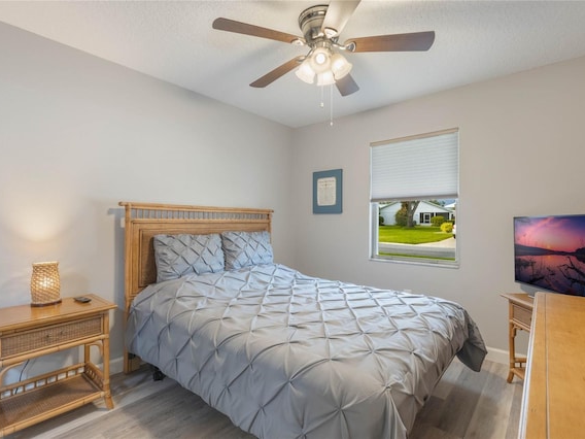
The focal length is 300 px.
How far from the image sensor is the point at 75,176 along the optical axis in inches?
96.4

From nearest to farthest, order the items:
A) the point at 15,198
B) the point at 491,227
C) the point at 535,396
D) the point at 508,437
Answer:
the point at 535,396 → the point at 508,437 → the point at 15,198 → the point at 491,227

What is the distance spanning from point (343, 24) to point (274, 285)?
1945 millimetres

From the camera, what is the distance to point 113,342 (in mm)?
2644

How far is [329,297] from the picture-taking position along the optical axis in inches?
89.5

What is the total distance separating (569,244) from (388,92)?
79.1 inches

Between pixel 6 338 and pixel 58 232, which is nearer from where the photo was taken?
pixel 6 338

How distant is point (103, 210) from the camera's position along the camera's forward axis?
2587mm

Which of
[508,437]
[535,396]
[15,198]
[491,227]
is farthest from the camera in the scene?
[491,227]

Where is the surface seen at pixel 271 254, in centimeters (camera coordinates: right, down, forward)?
(-22, 37, 331)

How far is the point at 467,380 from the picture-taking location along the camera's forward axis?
2375 millimetres

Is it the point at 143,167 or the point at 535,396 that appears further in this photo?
the point at 143,167

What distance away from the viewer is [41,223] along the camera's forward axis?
2293mm

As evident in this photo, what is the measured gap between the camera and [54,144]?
235cm

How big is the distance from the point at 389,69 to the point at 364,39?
99cm

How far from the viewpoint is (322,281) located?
2780 millimetres

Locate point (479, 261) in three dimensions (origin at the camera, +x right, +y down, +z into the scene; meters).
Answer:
(1.76, 0.39, 2.78)

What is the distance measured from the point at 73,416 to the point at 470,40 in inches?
147

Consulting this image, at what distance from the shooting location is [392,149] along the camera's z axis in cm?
339

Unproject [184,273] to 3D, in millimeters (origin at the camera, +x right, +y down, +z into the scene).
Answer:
(-895, 452, 2594)

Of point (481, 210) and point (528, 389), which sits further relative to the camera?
point (481, 210)

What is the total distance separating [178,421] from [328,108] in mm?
3215

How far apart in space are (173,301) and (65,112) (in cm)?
166
